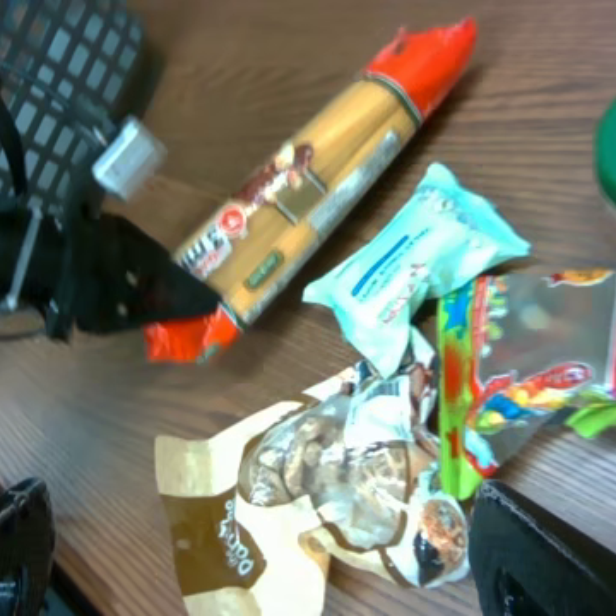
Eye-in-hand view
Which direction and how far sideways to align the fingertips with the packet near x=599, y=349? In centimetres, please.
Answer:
Right: 15.1 centimetres.
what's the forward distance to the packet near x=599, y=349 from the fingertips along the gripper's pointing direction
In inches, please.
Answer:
5.7 inches.
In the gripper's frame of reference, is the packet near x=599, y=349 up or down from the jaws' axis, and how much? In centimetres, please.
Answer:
Down: 4.9 centimetres.
